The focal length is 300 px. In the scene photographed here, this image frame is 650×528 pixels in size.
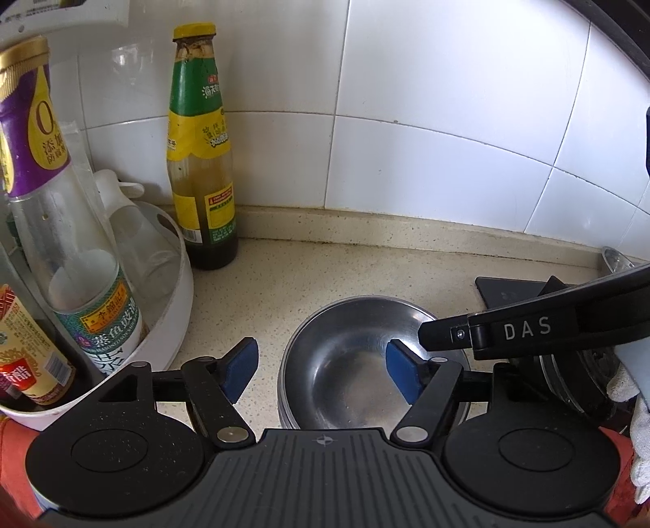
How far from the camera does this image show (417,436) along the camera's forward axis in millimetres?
60

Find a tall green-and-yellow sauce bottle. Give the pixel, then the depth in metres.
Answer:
[199,154], 0.251 metres

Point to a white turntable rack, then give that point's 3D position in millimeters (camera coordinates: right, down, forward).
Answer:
(179, 293), at (-126, 16, 246)

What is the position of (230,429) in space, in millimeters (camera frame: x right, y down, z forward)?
(-22, 36, 63)

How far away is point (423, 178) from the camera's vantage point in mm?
364

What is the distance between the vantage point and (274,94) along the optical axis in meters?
0.290

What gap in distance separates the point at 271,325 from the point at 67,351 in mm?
198

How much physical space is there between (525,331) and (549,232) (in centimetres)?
47.5

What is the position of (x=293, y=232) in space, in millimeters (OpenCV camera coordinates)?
(-40, -56, 399)

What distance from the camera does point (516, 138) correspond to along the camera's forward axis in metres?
0.317

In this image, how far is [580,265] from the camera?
456mm

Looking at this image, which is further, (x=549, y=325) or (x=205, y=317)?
(x=205, y=317)

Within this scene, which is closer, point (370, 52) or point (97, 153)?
point (370, 52)

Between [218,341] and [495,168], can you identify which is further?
[495,168]

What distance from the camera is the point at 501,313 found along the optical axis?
0.100m

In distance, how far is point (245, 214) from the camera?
37.8 cm

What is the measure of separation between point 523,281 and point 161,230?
492mm

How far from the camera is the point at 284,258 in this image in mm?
381

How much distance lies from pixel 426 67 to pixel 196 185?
0.910 ft
